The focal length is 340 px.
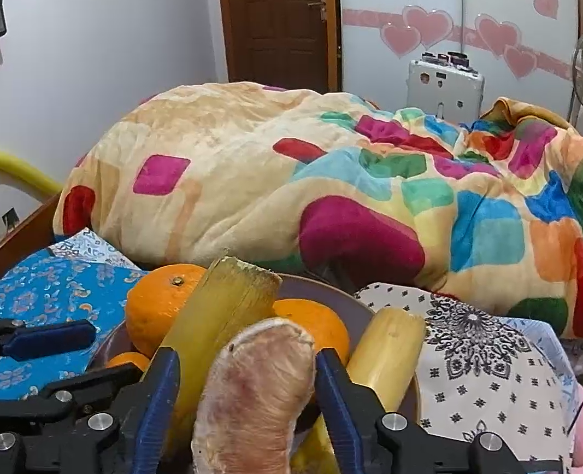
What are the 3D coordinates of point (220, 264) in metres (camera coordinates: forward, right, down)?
(0.150, -0.032, 0.012)

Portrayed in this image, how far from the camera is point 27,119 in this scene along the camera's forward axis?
3.196 feet

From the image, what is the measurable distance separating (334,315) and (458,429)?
103 millimetres

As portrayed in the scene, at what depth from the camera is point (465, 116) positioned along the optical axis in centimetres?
133.5

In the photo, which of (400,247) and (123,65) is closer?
(400,247)

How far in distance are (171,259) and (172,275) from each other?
273mm

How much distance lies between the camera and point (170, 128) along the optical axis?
0.59 metres

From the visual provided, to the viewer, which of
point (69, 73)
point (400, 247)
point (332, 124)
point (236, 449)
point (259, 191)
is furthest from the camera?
point (69, 73)

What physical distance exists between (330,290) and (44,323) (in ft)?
0.77

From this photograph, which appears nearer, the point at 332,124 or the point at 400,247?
the point at 400,247

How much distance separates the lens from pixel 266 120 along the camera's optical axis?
2.407 ft

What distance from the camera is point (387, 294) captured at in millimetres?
311

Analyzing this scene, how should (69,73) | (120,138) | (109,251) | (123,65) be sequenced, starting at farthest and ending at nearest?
(123,65), (69,73), (120,138), (109,251)

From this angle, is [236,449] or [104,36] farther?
[104,36]

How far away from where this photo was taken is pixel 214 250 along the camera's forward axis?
0.42m

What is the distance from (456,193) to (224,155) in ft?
1.16

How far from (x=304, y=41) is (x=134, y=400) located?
8.485 ft

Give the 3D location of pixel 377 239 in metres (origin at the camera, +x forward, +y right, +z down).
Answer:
(0.363, 0.094, 0.002)

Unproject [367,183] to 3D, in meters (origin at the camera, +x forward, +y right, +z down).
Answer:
(0.462, 0.108, -0.075)

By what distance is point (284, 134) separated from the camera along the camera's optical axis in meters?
0.62

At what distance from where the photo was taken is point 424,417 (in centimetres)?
16.6

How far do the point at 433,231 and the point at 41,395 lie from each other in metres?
0.42

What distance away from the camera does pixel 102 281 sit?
0.26 meters
